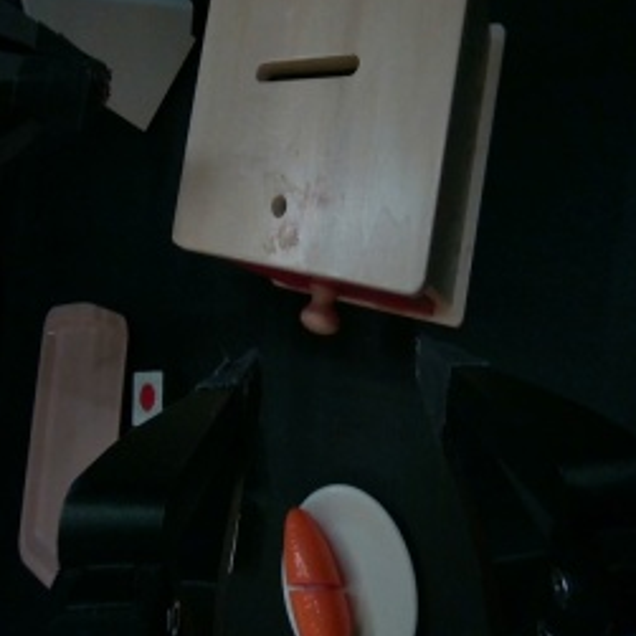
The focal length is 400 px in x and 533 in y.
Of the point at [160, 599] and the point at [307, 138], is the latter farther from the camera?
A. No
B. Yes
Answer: B. Yes
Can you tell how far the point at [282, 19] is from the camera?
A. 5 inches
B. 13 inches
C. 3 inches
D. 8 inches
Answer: D. 8 inches
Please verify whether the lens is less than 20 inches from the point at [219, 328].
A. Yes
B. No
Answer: A. Yes
